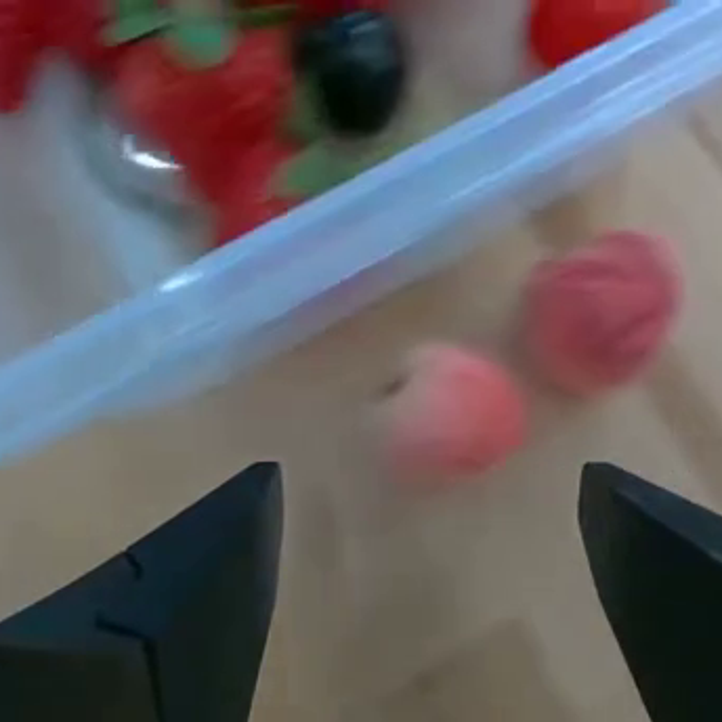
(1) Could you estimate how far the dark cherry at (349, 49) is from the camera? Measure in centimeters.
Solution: Approximately 12.9 centimeters.
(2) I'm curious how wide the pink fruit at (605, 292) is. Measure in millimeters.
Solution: That'd be about 29 millimeters.
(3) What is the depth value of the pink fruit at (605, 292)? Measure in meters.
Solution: It's about 0.120 meters away.
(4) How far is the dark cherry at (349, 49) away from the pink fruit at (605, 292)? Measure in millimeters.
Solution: Best guess: 66 millimeters.
